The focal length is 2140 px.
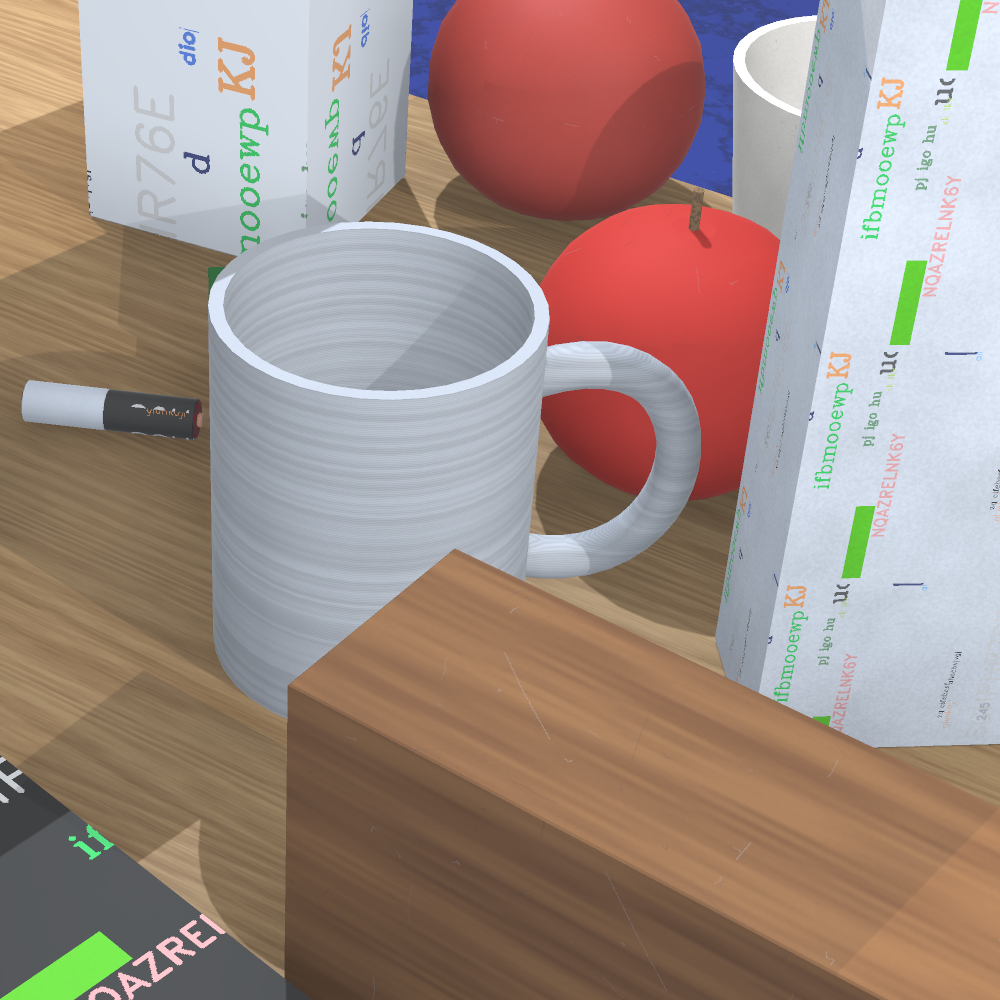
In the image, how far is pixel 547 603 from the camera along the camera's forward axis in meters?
0.377

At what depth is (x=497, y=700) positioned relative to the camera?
355 mm

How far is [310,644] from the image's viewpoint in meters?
0.446

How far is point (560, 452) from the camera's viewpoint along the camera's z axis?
54.9cm

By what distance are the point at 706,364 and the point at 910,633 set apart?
83 millimetres

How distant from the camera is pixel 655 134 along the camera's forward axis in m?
0.609

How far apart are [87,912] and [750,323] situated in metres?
0.203

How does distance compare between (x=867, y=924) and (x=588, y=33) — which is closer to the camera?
(x=867, y=924)

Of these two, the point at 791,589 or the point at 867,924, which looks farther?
the point at 791,589

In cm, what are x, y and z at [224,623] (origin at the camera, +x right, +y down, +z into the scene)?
(-6.0, 2.7, 46.4)

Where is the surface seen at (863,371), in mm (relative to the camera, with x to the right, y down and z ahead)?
(69, -24, 405)

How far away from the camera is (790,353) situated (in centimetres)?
42.3

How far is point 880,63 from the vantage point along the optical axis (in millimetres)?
367

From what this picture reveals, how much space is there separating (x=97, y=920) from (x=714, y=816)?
123 millimetres

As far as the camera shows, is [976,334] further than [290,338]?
No

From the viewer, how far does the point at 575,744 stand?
34.8 centimetres

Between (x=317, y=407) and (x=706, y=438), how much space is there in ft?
0.393

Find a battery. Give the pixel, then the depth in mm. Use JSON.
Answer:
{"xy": [111, 410], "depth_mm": 536}
